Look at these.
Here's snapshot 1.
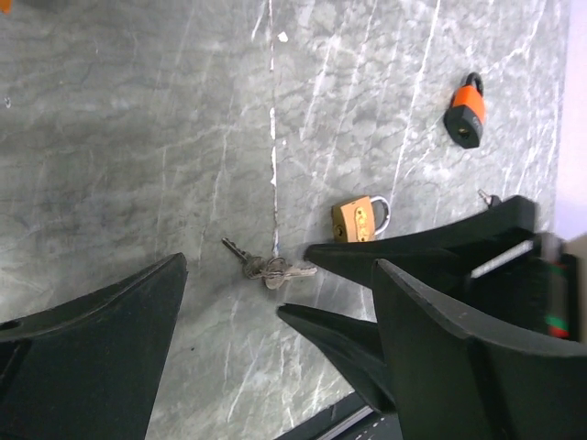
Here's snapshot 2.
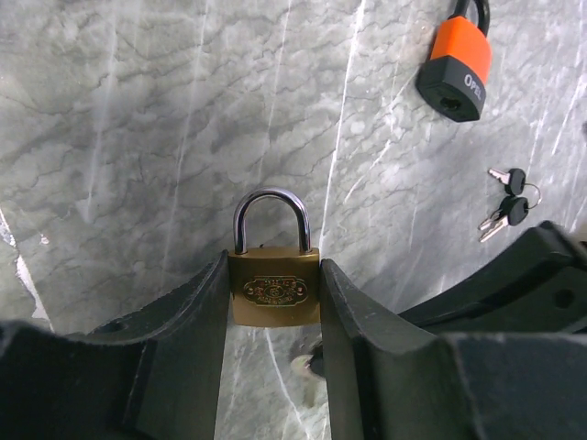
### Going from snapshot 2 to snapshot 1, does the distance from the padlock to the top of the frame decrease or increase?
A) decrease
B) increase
A)

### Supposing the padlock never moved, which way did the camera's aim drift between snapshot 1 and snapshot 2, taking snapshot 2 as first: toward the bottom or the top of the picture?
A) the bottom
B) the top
A)

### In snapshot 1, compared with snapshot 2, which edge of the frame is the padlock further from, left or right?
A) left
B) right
A)

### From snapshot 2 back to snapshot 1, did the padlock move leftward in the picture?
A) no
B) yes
A)

